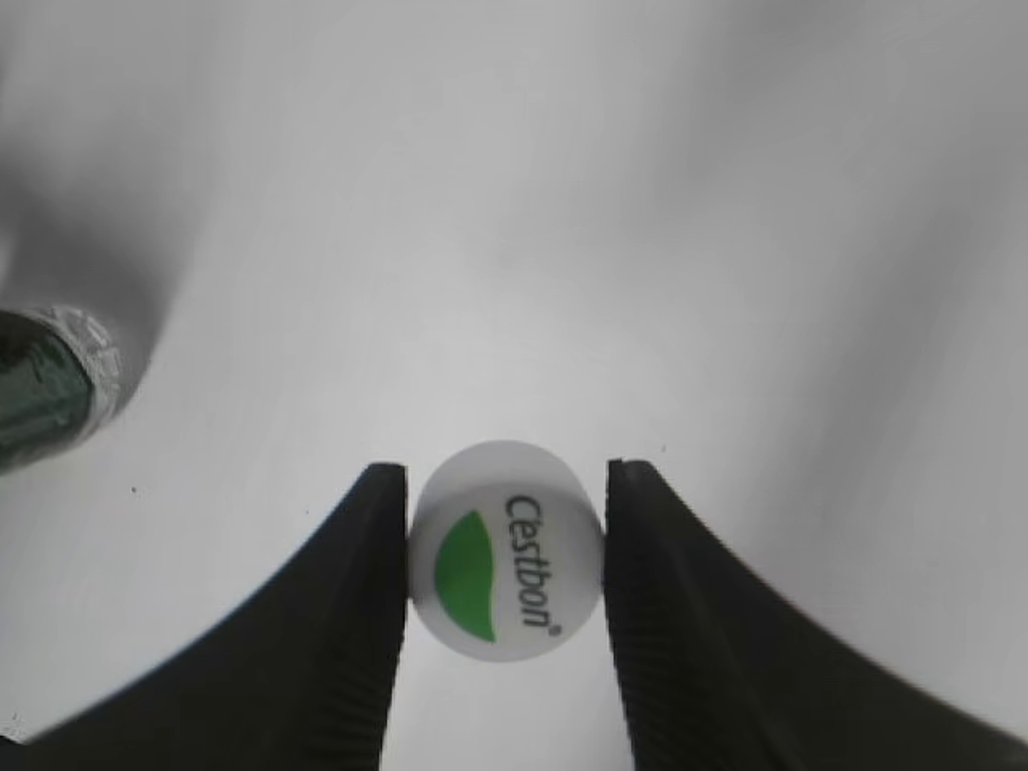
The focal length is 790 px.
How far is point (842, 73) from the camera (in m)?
0.249
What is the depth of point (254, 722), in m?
0.061
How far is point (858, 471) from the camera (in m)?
0.269
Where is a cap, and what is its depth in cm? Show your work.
Position in the image: (506, 562)
Opposite edges: (505, 440), (505, 662)
Span in the image = 662 - 440 = 222 px
Real span: about 3.3 cm
Distance from the camera = focal length * real span / span in the image = 790 * 3.3 / 222 = 11.7 cm
